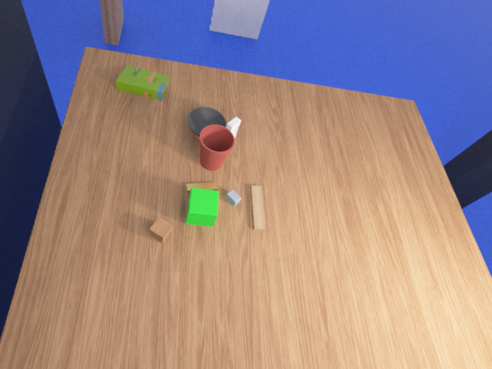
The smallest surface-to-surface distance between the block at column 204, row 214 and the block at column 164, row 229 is 3.4cm.
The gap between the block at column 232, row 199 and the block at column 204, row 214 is 2.9cm.
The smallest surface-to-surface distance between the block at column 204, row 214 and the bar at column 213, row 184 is 2.0cm.
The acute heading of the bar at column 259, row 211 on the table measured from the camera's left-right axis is 87 degrees.
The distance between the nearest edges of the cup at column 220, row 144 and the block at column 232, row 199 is 6.6cm.
